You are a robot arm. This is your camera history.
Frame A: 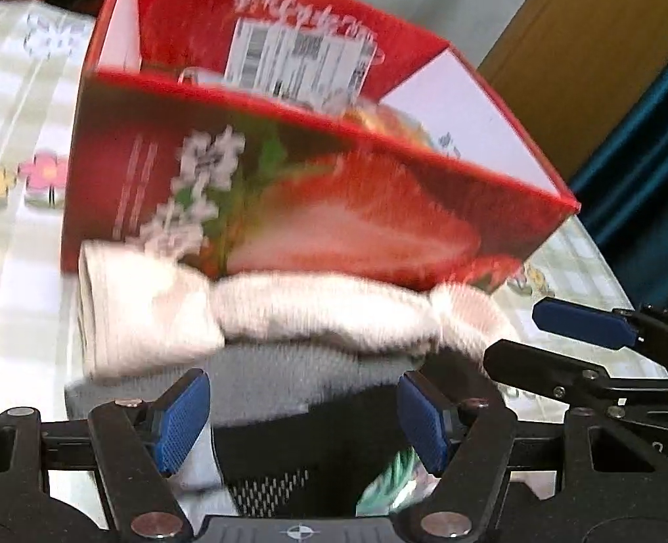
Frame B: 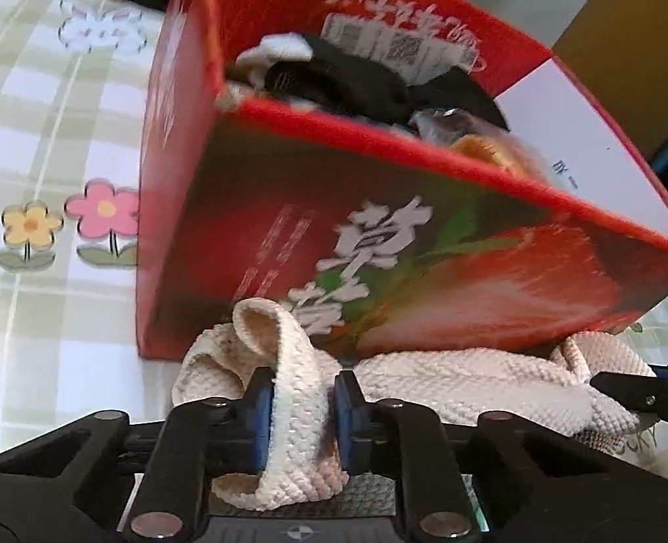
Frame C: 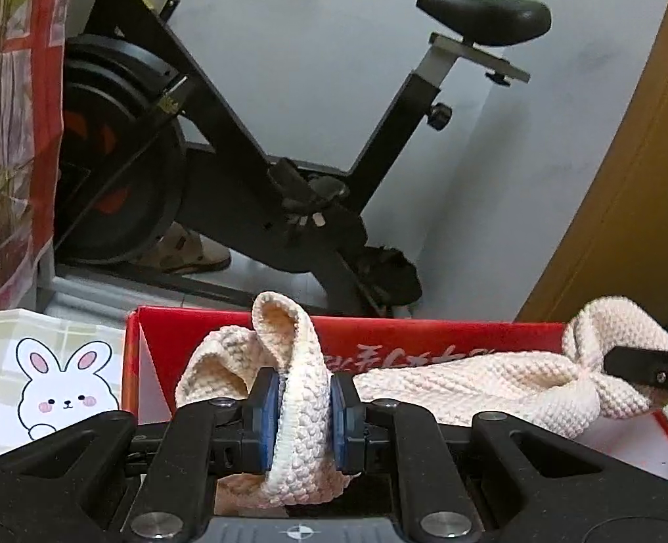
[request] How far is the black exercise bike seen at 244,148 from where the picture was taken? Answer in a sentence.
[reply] By my estimate, the black exercise bike seen at 244,148 is 0.910m from the camera.
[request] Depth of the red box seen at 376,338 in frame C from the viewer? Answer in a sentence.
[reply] By my estimate, the red box seen at 376,338 in frame C is 0.254m from the camera.
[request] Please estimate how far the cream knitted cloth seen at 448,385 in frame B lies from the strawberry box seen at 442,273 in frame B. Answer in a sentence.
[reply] Measured point to point, the cream knitted cloth seen at 448,385 in frame B and the strawberry box seen at 442,273 in frame B are 0.048m apart.
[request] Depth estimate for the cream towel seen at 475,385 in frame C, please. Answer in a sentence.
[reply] The distance between the lens and the cream towel seen at 475,385 in frame C is 0.206m.
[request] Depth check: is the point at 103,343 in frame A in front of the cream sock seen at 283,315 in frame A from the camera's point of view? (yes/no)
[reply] Yes
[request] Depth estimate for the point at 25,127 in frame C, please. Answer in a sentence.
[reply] The distance from the camera to the point at 25,127 in frame C is 0.623m.
